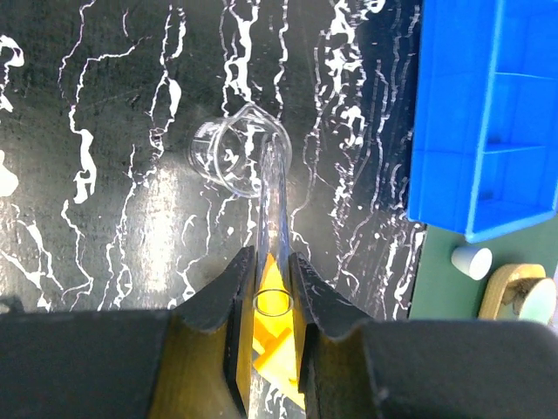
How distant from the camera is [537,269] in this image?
0.54m

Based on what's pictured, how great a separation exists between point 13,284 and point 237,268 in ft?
0.69

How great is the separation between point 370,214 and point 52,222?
309 mm

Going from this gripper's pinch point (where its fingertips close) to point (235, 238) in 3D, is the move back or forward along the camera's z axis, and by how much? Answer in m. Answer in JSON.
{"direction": "forward", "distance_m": 0.165}

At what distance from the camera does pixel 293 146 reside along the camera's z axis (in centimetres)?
32.3

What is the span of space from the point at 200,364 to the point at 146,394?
2.0cm

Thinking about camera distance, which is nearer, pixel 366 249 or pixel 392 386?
pixel 392 386

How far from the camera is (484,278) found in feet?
1.82

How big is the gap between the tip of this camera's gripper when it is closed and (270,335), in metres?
0.14

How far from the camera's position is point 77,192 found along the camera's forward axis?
0.24m

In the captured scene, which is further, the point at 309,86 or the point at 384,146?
the point at 384,146

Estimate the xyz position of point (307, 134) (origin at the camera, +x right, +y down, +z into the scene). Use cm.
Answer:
(2.6, -7.5, 32.9)

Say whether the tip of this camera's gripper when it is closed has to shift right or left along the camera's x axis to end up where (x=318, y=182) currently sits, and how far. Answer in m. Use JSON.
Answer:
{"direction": "right", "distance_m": 0.041}

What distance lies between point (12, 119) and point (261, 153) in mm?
179

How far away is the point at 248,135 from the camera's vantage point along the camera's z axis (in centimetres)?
29.8

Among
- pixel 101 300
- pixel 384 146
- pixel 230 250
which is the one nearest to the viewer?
pixel 101 300

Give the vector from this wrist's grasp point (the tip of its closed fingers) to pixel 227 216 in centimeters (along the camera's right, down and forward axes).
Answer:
(-4.6, -1.6, 15.6)

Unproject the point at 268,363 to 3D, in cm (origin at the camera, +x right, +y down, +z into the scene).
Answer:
(-0.8, 11.0, 24.6)

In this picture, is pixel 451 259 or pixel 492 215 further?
pixel 451 259

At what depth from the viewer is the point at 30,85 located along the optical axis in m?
0.22

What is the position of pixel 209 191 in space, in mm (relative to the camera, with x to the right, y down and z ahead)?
(-61, -18, 292)

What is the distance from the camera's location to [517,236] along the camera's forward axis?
1.913 ft

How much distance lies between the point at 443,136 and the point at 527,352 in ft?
1.23

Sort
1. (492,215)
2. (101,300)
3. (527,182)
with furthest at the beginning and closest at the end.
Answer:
(527,182) → (492,215) → (101,300)

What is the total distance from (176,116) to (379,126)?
0.22 m

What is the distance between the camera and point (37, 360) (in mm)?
31

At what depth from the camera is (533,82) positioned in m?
0.44
